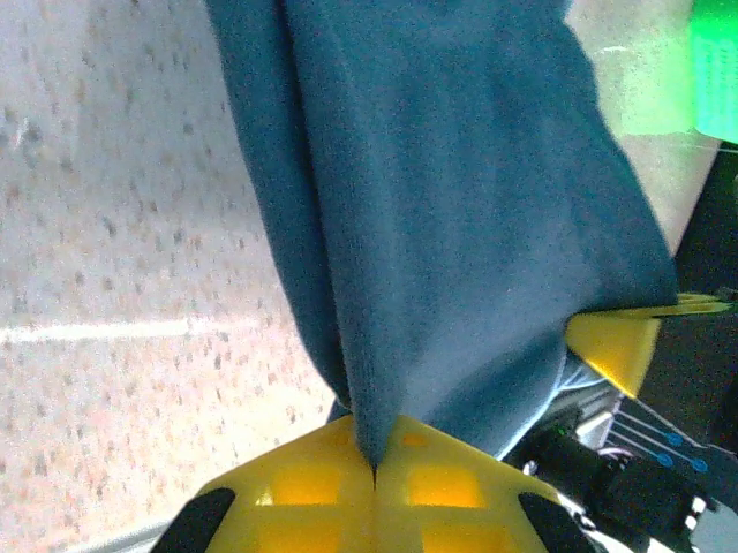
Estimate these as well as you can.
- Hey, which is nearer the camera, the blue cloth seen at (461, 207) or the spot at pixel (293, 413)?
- the blue cloth seen at (461, 207)
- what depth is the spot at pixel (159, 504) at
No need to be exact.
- 18 centimeters
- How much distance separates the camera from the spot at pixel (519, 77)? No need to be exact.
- 20 centimeters
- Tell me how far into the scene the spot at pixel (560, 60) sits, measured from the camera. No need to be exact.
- 21 centimeters
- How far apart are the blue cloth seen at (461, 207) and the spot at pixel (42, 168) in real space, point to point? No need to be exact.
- 13 centimeters
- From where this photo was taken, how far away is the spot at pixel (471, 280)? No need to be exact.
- 17 centimeters
